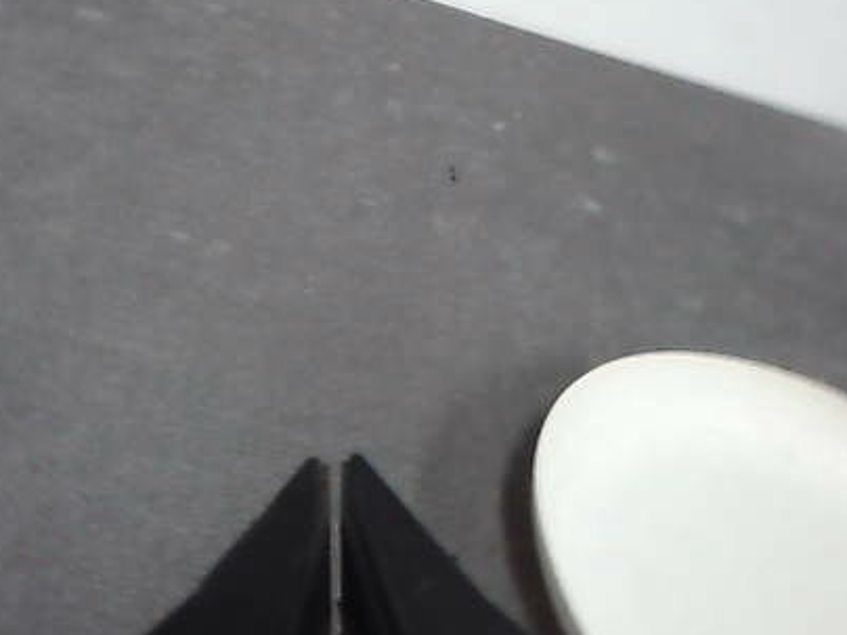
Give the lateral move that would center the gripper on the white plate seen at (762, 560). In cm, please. 13.7 cm right or so.
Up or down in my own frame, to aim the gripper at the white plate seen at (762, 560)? Go down.
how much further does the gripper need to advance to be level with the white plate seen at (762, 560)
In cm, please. 15.1 cm ahead.
